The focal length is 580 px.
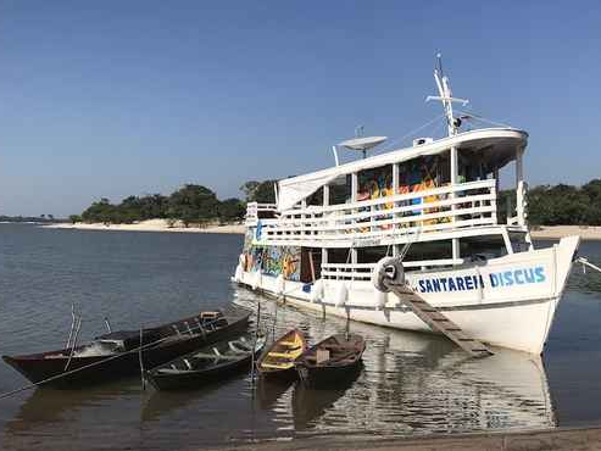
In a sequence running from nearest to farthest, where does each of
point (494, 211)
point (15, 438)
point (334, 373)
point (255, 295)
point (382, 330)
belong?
1. point (15, 438)
2. point (334, 373)
3. point (494, 211)
4. point (382, 330)
5. point (255, 295)

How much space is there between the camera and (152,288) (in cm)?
3838

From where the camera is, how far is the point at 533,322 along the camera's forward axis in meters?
16.6

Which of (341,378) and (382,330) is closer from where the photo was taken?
(341,378)

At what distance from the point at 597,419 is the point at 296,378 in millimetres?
7135

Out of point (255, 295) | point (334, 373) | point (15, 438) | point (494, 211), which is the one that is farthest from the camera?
point (255, 295)

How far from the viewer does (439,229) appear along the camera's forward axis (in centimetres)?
1870

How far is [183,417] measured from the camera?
13.0m

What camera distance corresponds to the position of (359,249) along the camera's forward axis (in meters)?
24.2

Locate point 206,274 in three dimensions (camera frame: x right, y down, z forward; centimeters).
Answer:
(-777, 410, 4815)

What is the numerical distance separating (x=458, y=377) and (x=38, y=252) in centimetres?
6571

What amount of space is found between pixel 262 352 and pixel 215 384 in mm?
2930

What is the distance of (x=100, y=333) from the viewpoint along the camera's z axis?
23.5 meters

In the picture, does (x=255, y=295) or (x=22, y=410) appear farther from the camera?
(x=255, y=295)

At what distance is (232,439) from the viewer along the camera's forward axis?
460 inches

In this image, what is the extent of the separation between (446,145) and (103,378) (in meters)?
12.3

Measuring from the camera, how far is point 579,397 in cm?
1416

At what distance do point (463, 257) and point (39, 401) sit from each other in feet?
49.1

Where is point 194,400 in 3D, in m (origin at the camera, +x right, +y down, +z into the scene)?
(-2.57, 4.25, 14.12)

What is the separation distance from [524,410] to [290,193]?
48.7ft

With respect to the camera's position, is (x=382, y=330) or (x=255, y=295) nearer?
(x=382, y=330)

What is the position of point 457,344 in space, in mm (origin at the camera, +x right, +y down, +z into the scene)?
(5016, 3791, 18329)

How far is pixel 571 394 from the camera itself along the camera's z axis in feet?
47.5
